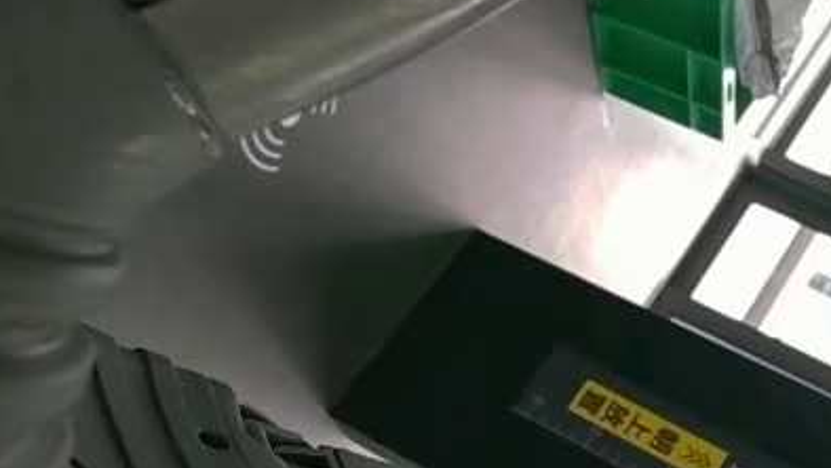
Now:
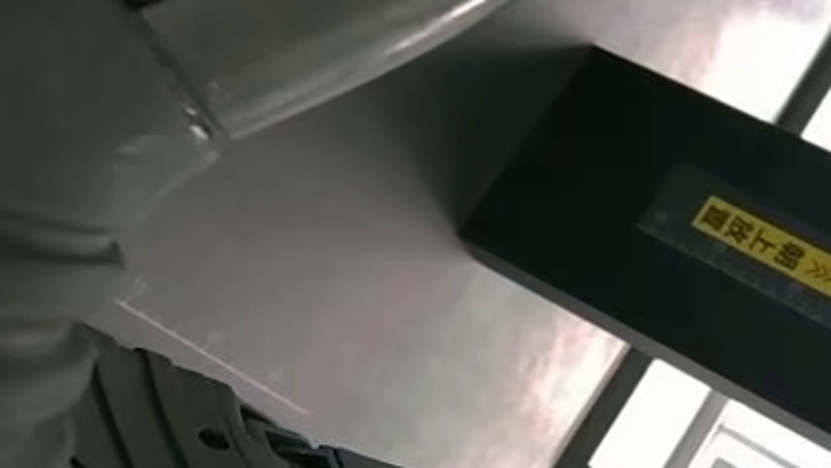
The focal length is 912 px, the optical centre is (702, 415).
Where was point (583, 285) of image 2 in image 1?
[454, 466]
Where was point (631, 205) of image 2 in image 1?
[508, 386]
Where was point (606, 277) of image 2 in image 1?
[480, 459]
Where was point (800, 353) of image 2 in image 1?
out of view
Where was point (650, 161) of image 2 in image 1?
[529, 342]
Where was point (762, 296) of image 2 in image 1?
out of view
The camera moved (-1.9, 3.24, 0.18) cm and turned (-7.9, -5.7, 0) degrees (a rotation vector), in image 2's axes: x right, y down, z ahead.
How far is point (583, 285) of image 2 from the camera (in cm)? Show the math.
Same point in image 1: (454, 466)
Lens distortion: small
Corrected for the turn = (454, 466) rotated by (7.9, 5.7, 0) degrees = (549, 340)
Parallax in y = 340 - 285 = 55 px
Pixels from centre = 340 - 415 = -75 px
Depth = (focal length × move down - pixels from centre × move ahead) / parallax = (912 × 3.24 - (-75) × 0.18) / 55 = (2954.88 - (-13.5)) / 55 = 2968.38 / 55 = 54.0 cm
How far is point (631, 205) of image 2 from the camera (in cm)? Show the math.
Same point in image 1: (508, 386)
Lens distortion: small
Corrected for the turn = (508, 386) rotated by (7.9, 5.7, 0) degrees = (599, 260)
Parallax in y = 260 - 205 = 55 px
Pixels from centre = 260 - 415 = -155 px
Depth = (focal length × move down - pixels from centre × move ahead) / parallax = (912 × 3.24 - (-155) × 0.18) / 55 = (2954.88 - (-27.9)) / 55 = 2982.78 / 55 = 54.2 cm
